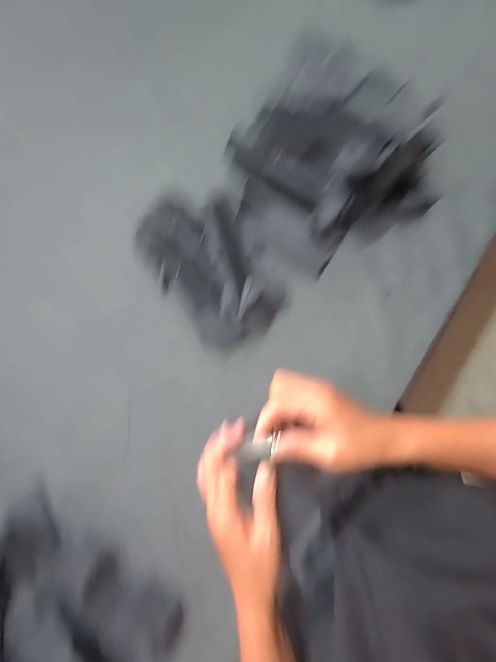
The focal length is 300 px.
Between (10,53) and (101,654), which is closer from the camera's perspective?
(101,654)

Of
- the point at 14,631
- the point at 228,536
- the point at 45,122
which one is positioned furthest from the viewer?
the point at 45,122

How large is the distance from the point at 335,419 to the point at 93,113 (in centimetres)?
74.5

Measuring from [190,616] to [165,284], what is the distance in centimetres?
40.5

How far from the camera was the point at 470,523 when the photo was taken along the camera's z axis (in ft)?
0.722

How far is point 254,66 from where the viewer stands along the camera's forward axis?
2.965 ft

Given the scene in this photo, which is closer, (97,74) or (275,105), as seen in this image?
(275,105)

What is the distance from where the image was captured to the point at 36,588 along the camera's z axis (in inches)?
12.32

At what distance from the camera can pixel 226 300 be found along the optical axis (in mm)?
386

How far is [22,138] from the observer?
552 mm

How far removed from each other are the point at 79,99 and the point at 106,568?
31.26 inches

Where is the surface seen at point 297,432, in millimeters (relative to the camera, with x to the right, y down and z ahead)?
(44, 90, 269)

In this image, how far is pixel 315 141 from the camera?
396 mm

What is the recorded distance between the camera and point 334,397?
27.1 cm

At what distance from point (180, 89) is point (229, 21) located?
0.219m

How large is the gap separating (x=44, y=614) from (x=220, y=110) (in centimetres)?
120.5

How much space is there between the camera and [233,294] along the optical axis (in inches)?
14.93

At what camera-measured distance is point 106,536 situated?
0.367 meters

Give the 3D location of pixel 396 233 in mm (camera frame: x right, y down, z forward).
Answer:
(220, -144, 449)

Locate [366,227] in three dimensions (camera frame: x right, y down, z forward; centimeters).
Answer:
(17.5, -15.3, 45.1)

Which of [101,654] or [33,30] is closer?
[101,654]

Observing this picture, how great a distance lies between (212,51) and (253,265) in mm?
874

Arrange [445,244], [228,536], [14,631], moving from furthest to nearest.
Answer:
[445,244]
[14,631]
[228,536]
